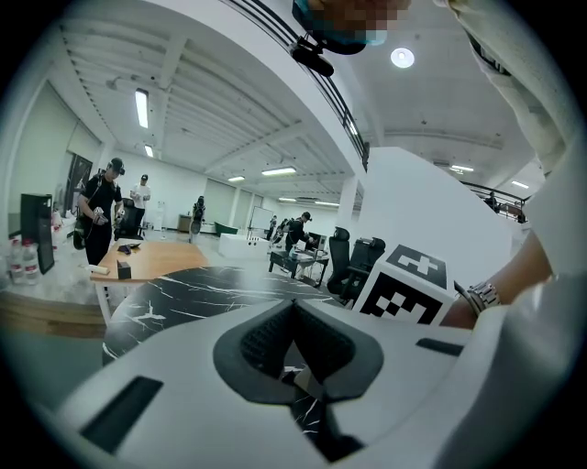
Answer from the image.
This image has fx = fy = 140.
Input: Estimate the true distance between the surface at column 300, row 111 and the surface at column 247, row 148. (in metres) Answer in a sentence.
Output: Measured in 3D, the distance from the surface at column 300, row 111 to the surface at column 247, row 148 is 1.87m.
Input: Estimate the true distance between the surface at column 401, row 161 and the surface at column 254, row 147. (in metres) Answer in a sentence.
Output: Measured in 3D, the distance from the surface at column 401, row 161 to the surface at column 254, row 147 is 3.96m.
Input: Estimate the true distance between the surface at column 333, row 119 and the surface at column 368, row 205. (in metres) Answer in a sentence.
Output: Measured in 3D, the distance from the surface at column 333, row 119 to the surface at column 368, row 205 is 2.66m.
